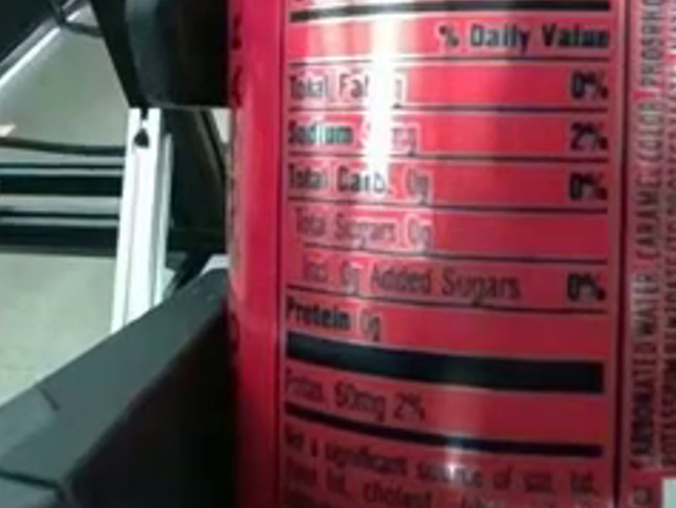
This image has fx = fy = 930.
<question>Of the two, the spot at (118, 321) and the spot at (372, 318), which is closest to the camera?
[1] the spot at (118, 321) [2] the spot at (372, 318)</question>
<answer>[2] the spot at (372, 318)</answer>
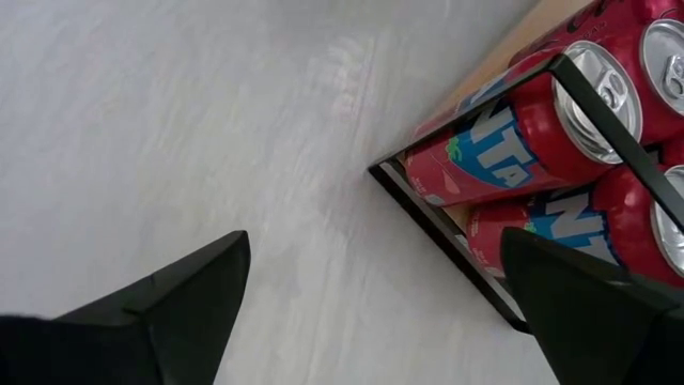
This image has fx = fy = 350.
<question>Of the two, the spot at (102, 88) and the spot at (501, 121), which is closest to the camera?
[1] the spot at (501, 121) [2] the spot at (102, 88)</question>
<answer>[1] the spot at (501, 121)</answer>
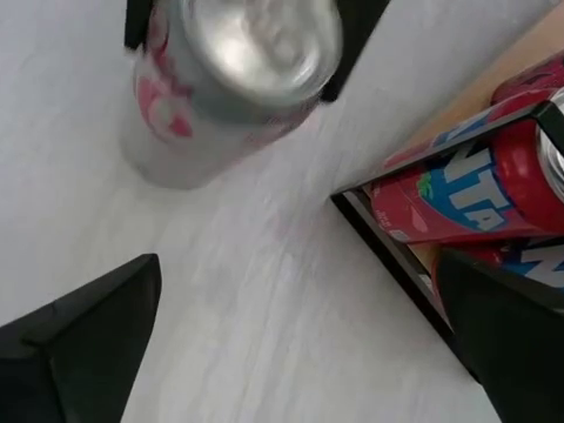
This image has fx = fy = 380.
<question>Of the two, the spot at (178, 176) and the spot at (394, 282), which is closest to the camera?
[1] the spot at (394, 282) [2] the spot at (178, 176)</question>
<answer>[2] the spot at (178, 176)</answer>
